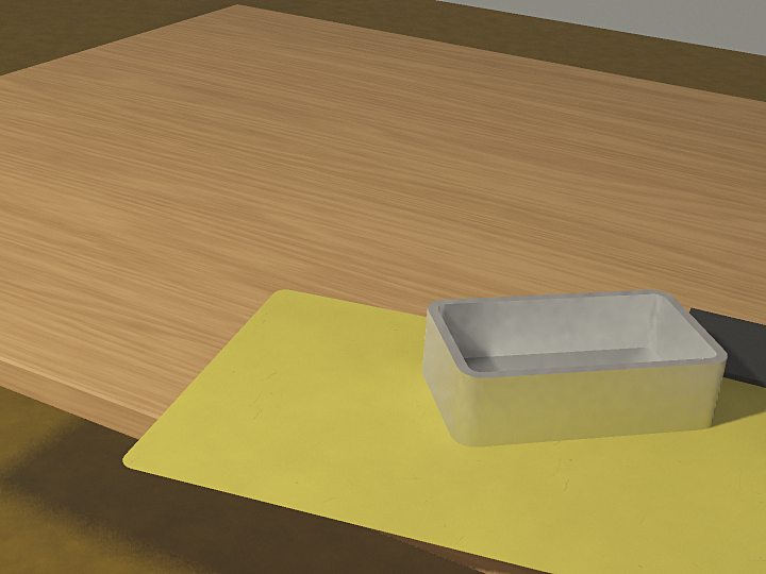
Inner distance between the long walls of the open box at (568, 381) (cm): 10.6
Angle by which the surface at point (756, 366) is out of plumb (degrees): 90
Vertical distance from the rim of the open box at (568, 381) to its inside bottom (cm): 5.2
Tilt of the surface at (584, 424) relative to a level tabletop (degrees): 90
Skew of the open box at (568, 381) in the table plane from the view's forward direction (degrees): 77
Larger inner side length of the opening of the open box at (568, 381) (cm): 19.7
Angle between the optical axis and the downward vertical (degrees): 63
